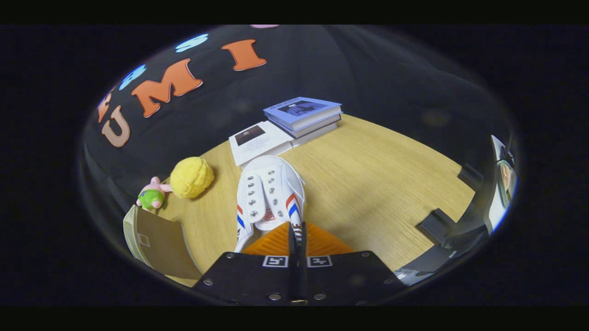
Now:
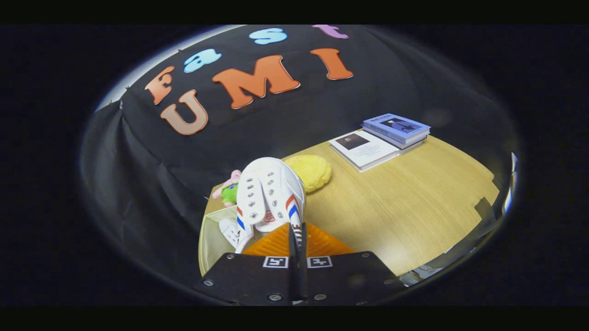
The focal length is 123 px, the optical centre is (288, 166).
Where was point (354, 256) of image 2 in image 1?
on the gripper
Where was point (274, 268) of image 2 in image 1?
on the gripper
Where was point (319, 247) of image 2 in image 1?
on the gripper
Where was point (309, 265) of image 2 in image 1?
on the gripper
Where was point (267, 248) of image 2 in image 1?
on the gripper
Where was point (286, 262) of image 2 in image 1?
on the gripper
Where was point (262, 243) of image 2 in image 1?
on the gripper
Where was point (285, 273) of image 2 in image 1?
on the gripper
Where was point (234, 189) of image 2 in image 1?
[143, 196]
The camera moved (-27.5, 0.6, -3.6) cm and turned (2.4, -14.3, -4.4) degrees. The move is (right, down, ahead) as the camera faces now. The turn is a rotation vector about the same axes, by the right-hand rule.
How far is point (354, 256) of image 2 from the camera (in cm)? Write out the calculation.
Match in image 1: it moves with the camera, so can't triangulate
Estimated depth ≈ 5.9 cm
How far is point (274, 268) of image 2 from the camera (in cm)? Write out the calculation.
Match in image 1: it moves with the camera, so can't triangulate
Estimated depth ≈ 5.7 cm
